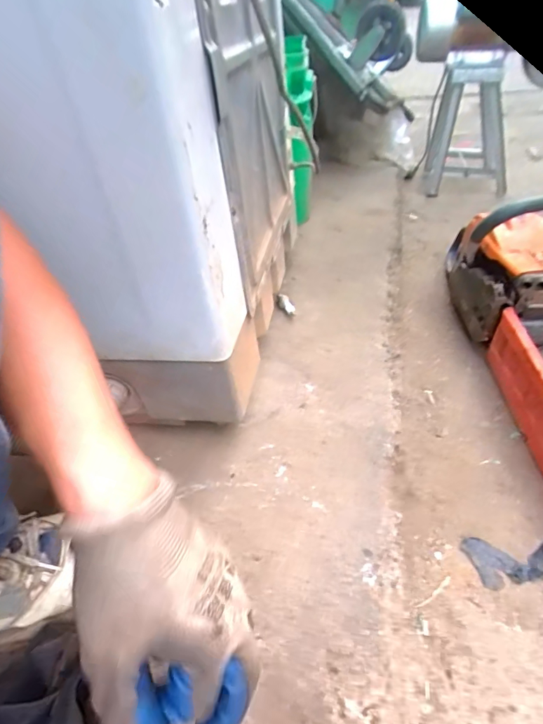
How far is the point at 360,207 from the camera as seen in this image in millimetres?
1086

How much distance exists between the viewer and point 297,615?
1.271 ft

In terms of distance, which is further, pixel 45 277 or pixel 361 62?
pixel 361 62

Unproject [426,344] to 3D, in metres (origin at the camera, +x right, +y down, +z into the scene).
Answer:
(0.295, -0.034, 0.842)

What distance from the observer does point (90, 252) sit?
1.325 ft

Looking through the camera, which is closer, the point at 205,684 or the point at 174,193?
the point at 205,684

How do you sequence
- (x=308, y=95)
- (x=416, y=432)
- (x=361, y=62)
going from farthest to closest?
(x=361, y=62)
(x=308, y=95)
(x=416, y=432)

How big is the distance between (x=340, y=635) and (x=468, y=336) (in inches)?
24.49

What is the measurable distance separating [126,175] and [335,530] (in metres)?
0.378

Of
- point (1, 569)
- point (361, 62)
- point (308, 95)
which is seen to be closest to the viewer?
point (1, 569)

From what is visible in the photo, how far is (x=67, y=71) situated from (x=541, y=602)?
674 mm

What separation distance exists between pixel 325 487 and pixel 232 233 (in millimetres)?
288

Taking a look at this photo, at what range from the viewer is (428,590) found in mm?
505

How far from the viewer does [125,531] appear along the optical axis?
0.721 feet

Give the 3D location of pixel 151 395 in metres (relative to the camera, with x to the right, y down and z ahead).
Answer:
(-0.139, 0.039, 0.511)

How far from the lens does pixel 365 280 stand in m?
0.808

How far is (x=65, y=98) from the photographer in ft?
1.081

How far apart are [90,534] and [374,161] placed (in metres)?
1.267

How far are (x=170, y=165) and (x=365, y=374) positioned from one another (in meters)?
0.383

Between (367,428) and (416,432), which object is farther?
(416,432)

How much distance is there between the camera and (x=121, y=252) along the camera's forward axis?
0.400 m

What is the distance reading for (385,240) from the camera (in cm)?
90.8

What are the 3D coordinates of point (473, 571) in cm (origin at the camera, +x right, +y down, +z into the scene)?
(23.8, 24.7, 52.1)
